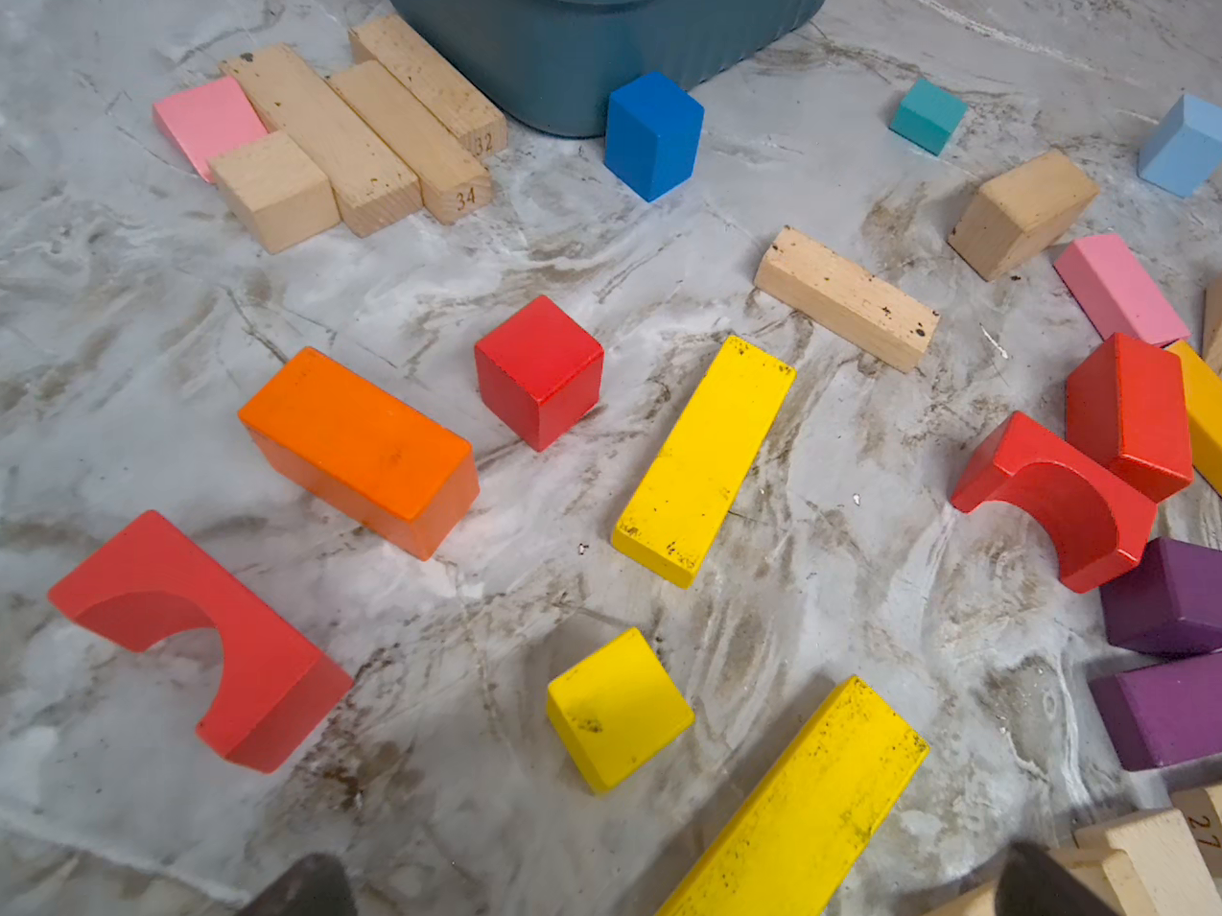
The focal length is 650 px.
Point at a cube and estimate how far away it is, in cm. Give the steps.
Pixel: (1176, 597)
Edges: (1165, 538), (1184, 656)
Apparent size = sqrt((1184 - 1165)**2 + (656 - 538)**2) = 120 px
Physical size ~ 3.9 cm
Distance = focal length * physical size / apparent size = 650 * 3.9 / 120 = 21.1 cm
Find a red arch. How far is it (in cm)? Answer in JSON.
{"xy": [1050, 506], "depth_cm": 23.7}
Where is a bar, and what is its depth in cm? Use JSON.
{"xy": [1190, 707], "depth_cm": 20.9}
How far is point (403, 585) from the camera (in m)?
0.19
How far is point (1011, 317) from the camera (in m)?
0.29
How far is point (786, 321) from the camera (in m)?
0.26
